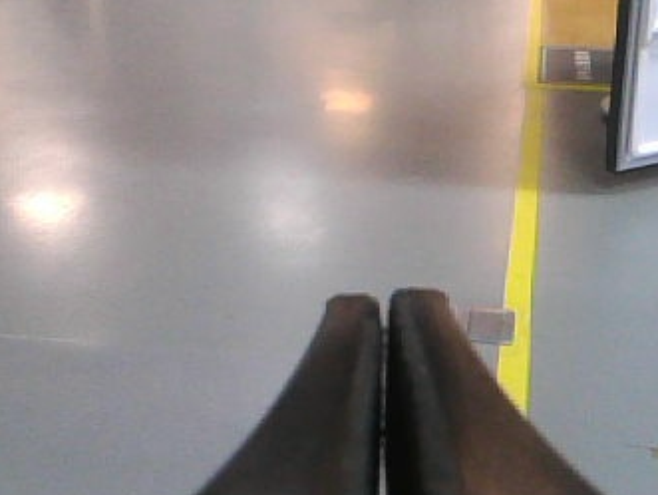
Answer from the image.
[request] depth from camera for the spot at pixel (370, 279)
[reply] roughly 1990 millimetres
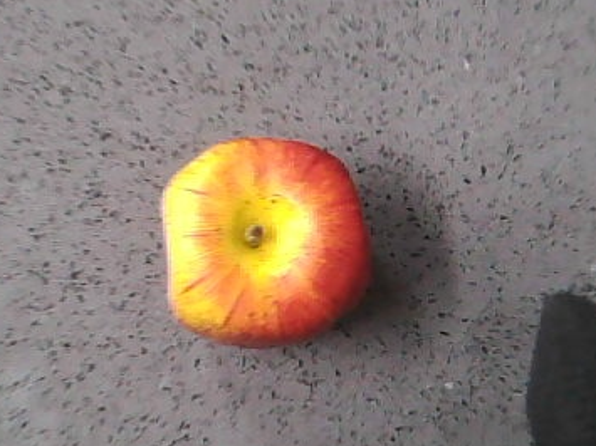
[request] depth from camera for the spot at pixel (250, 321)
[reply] roughly 244 millimetres
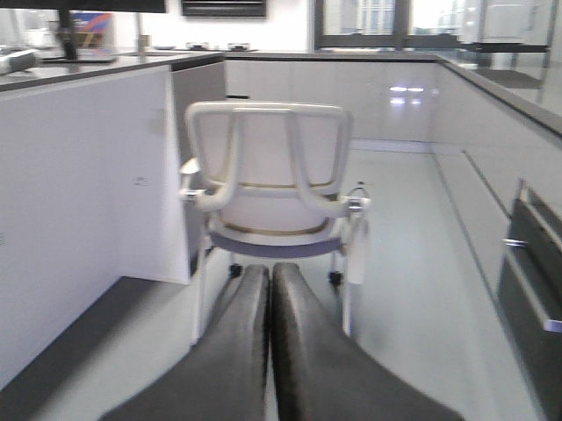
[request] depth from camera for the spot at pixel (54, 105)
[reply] roughly 1422 millimetres
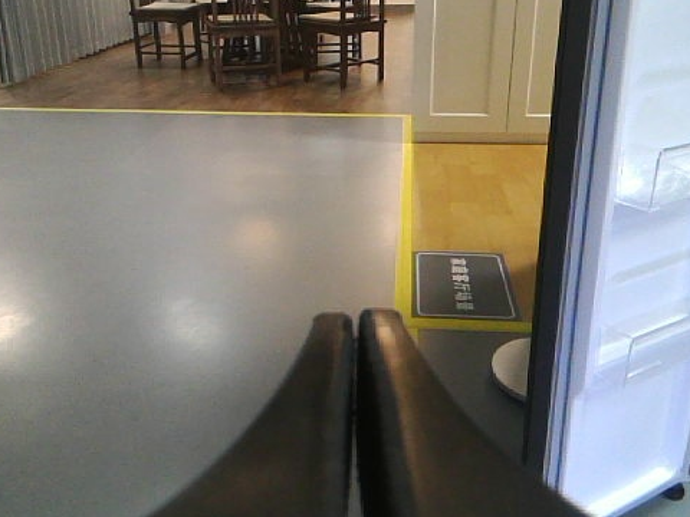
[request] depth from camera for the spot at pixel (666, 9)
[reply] roughly 886 millimetres
